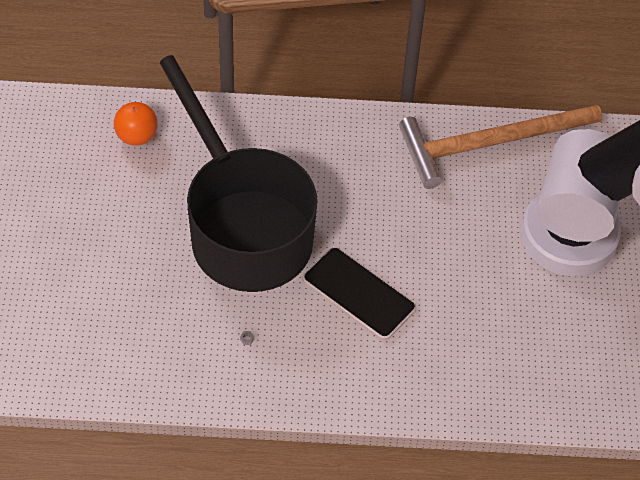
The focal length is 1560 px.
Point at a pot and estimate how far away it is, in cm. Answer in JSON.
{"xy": [246, 207], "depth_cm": 214.4}
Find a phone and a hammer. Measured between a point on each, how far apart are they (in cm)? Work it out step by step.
Phone: at (359, 293), depth ≈ 206.7 cm
Hammer: at (485, 138), depth ≈ 220.1 cm
Gap in the image plane ≈ 28.0 cm
Depth gap = 220.1 - 206.7 = 13.4 cm
Straight-line distance = sqrt(gap in the image plane^2 + depth gap^2) = sqrt(28.0^2 + 13.4^2) = 31.0 cm
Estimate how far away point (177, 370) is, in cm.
200.2
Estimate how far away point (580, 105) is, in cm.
344.8
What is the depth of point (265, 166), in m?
2.113
